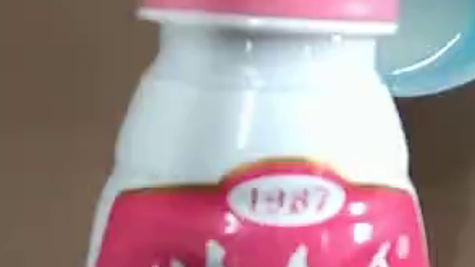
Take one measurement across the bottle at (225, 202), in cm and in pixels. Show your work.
True span: about 4.5 cm
Endpoints: (100, 202), (416, 202)
Apparent span = 416 - 100 = 316 px
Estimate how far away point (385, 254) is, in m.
0.085
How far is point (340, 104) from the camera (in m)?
0.086
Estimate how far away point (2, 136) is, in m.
0.250
